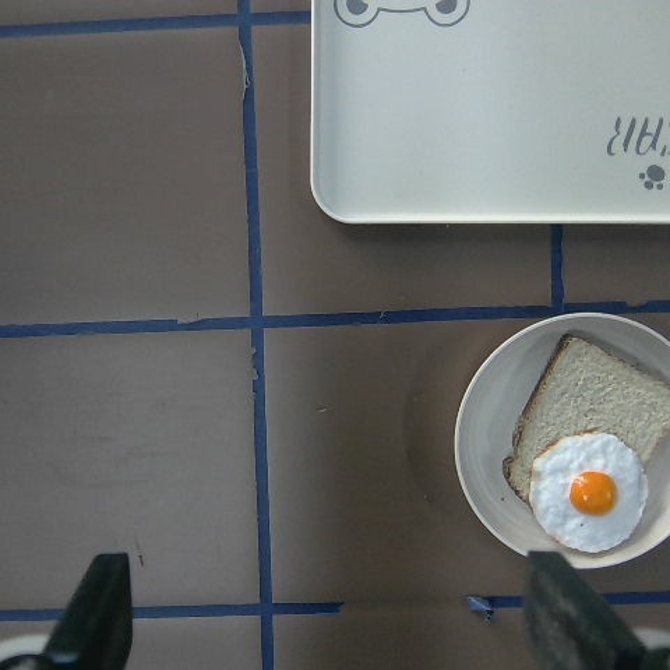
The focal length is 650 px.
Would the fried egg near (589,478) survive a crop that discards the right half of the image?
No
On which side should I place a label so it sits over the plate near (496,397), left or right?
Right
